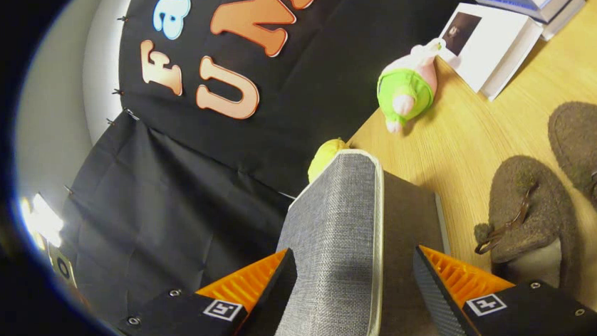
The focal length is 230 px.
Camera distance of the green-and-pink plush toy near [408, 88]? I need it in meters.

0.350 m.

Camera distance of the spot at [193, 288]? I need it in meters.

0.898 m.

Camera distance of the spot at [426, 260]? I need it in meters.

0.114 m.

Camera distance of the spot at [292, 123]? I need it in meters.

0.955 m.

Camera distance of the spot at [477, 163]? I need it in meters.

0.243 m.

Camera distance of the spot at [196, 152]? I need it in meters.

1.242 m.

